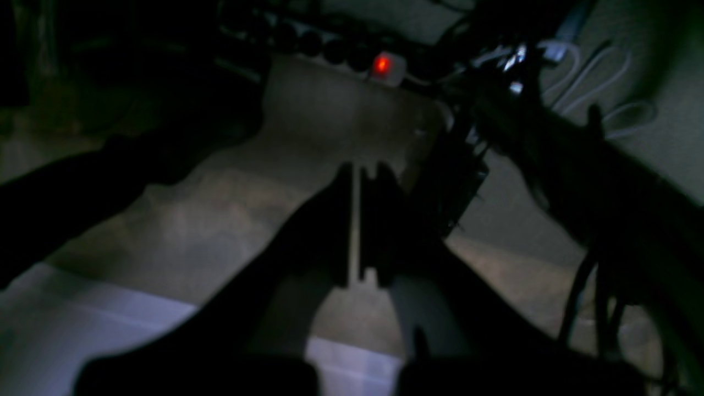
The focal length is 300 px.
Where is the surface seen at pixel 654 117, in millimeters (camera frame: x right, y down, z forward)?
(230, -65, 227)

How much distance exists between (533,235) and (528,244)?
0.038ft

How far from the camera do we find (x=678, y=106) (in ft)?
0.724

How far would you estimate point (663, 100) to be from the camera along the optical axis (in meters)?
0.220

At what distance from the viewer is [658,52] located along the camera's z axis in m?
0.205

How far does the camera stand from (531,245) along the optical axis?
0.316 m

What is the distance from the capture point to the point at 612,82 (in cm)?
21.8

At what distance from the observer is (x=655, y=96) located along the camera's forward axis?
219 mm

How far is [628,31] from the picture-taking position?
0.657ft

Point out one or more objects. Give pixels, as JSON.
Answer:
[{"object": "red-lit power strip", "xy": [384, 66]}]

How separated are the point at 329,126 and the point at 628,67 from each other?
0.751 feet

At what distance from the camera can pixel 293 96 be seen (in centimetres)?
25.4

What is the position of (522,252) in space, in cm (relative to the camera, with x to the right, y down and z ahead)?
(17.9, 5.6, 32.1)
